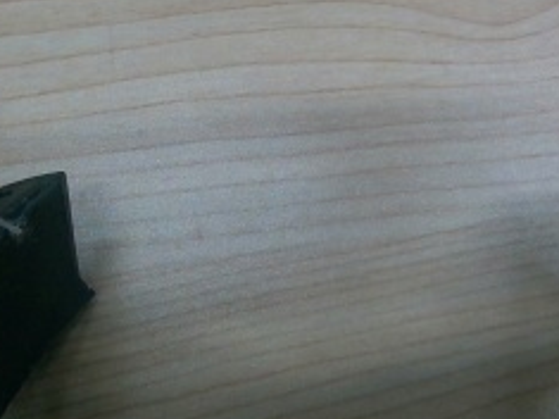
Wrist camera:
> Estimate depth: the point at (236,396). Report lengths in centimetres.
8.9cm
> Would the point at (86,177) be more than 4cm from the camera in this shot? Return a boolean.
true
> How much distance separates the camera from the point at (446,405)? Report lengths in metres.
0.089m
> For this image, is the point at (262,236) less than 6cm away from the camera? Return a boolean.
false
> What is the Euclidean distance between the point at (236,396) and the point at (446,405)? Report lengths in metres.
0.035m
